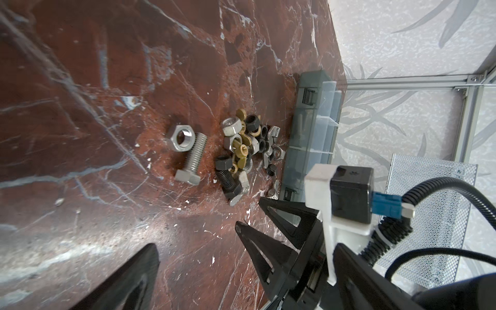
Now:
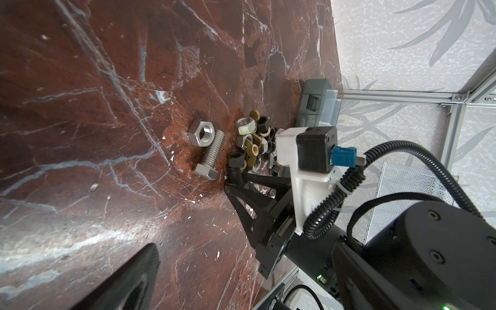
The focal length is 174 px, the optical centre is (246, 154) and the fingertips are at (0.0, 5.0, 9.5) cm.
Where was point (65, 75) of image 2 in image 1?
[11, 87]
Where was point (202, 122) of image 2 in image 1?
[178, 126]
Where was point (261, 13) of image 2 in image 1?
[242, 6]
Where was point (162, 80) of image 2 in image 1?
[129, 85]
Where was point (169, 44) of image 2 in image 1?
[133, 46]
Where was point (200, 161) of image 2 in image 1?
[182, 167]
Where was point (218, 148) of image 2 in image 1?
[201, 152]
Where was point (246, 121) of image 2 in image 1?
[232, 121]
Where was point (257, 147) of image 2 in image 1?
[246, 147]
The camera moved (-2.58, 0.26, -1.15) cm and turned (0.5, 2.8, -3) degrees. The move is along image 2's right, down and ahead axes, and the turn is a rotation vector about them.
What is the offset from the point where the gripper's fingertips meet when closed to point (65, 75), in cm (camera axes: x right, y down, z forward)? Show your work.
Same point in image 1: (11, 87)
Lens distortion: small
Corrected for the turn = (11, 87) rotated by (-0.5, -2.8, 3) degrees = (-10, 71)
Parallax in x = -10 - 65 = -75 px
Pixels from centre = -10 - 246 = -256 px
Depth = (focal length * move right - pixels from centre * move ahead) / parallax = (174 * (-2.58) - (-256) * (-1.15)) / (-75) = (-448.92 - 294.4) / (-75) = -743.32 / (-75) = 9.9 cm
Right of the camera: about -10.3 cm
Down from the camera: about -4.3 cm
From the fingertips = (right, down, depth) - fingertips = (-10.3, -4.3, 9.9) - (0.0, 5.0, 9.5) = (-10.3, -9.3, 0.4) cm
Between the fingers? no
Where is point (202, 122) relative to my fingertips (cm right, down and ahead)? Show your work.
Same point in image 1: (178, 126)
Lens distortion: small
Corrected for the turn = (178, 126) rotated by (-0.5, -2.8, 3) degrees = (170, 123)
Parallax in x = 170 - 202 = -32 px
Pixels from centre = 170 - 246 = -76 px
Depth = (focal length * move right - pixels from centre * move ahead) / parallax = (174 * (-2.58) - (-76) * (-1.15)) / (-32) = (-448.92 - 87.4) / (-32) = -536.32 / (-32) = 16.8 cm
Right of the camera: about -4.3 cm
Down from the camera: about -2.9 cm
From the fingertips = (right, down, depth) - fingertips = (-4.3, -2.9, 16.8) - (0.0, 5.0, 9.5) = (-4.3, -7.9, 7.3) cm
Between the fingers? no
